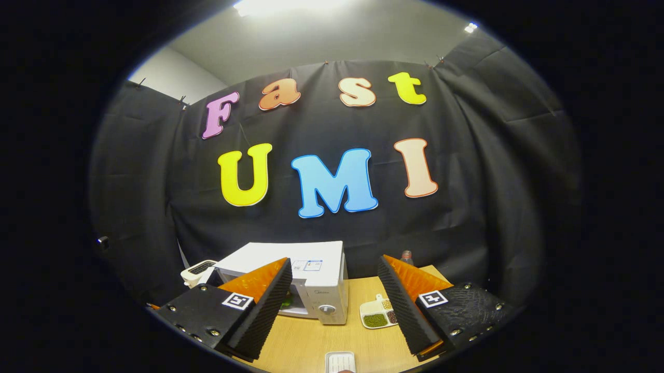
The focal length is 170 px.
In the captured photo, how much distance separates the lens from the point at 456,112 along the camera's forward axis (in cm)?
59.4

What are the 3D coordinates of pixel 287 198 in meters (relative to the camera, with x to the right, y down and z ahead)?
(-0.190, 0.038, 0.672)

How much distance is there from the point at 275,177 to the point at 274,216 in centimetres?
18.9

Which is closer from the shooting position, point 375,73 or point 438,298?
point 438,298

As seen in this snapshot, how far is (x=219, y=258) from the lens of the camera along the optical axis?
660 millimetres

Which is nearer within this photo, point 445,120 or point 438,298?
point 438,298

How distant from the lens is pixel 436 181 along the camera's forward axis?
25.13 inches

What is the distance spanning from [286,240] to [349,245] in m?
0.274

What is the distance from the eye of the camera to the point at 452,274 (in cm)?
57.2

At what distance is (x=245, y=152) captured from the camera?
681 mm

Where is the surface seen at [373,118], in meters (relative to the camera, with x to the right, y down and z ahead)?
(0.182, -0.369, 0.675)

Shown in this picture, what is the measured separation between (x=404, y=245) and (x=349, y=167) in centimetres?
45.4

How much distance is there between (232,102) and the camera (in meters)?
0.694

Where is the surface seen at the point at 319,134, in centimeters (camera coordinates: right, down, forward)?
(-5.8, -27.0, 67.6)

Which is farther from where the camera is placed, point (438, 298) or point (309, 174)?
point (309, 174)

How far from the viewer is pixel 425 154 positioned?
65.0 cm

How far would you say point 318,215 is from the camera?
66.5cm

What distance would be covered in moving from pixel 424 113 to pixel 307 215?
2.579 ft

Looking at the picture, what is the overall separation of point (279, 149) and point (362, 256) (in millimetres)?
640

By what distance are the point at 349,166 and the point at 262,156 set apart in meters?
0.387

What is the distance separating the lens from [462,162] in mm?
599
